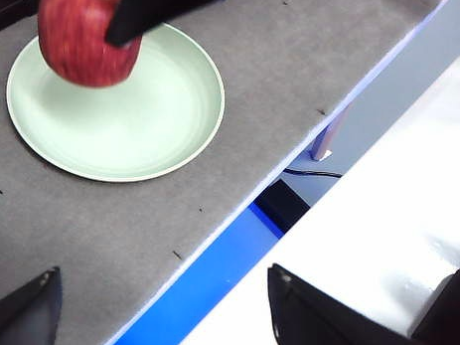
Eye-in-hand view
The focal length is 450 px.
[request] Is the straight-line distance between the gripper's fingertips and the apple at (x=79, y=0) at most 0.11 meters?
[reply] No.
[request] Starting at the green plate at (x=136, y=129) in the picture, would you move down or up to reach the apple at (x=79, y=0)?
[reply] Up.
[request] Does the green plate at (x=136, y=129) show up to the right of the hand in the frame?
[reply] No.
